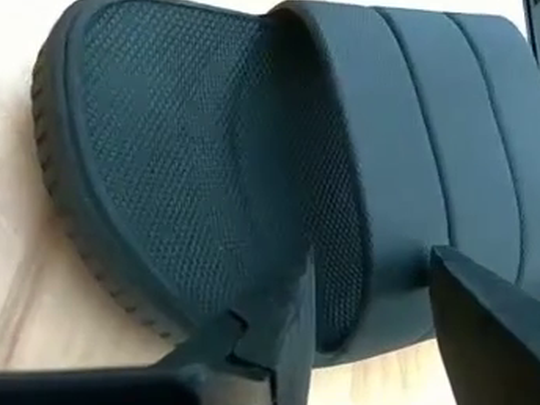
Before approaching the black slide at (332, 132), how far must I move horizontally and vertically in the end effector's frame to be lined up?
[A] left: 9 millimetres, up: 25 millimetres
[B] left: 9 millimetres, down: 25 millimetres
[A]
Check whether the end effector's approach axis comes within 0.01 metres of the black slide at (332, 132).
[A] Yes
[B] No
[B]
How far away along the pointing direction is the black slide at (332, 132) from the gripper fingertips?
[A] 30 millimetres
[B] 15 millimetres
[B]
